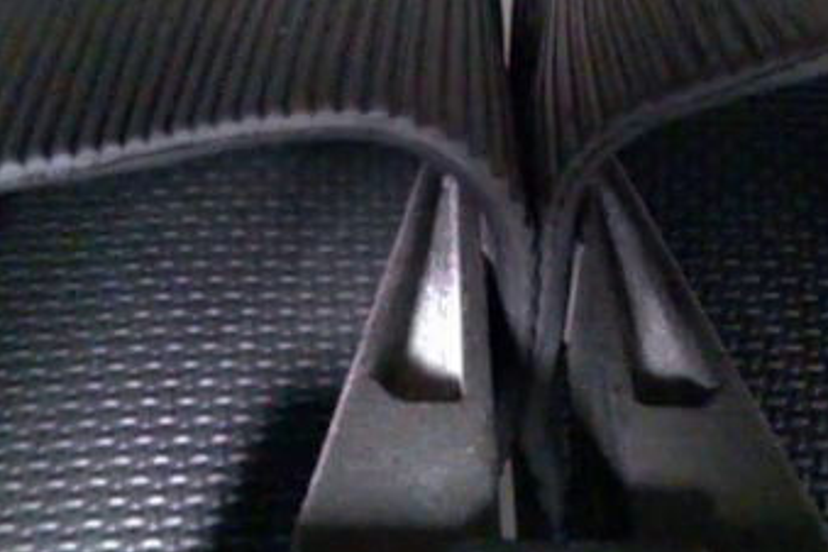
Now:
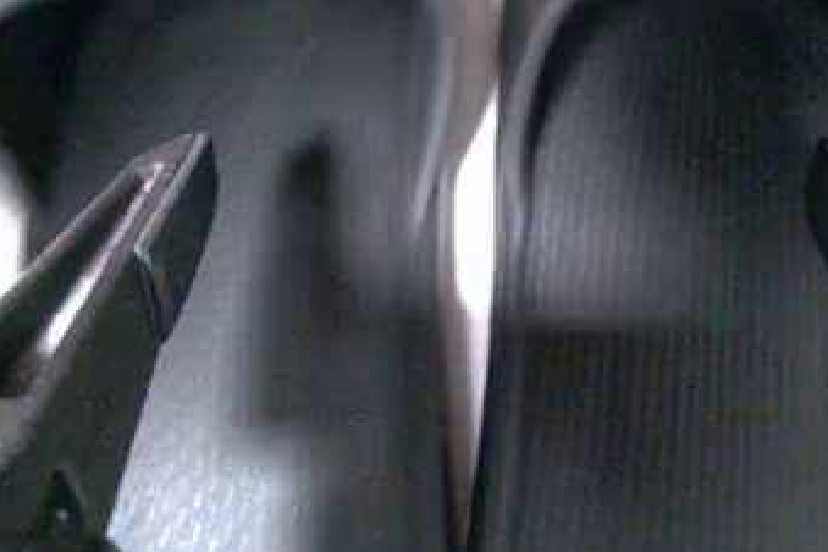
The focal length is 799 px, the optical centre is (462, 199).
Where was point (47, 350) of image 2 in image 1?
on the gripper
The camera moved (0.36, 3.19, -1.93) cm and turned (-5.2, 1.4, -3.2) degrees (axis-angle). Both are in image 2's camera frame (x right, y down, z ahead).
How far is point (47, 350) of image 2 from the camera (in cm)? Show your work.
Same point in image 1: it moves with the camera, so can't triangulate
Depth ≈ 8.6 cm
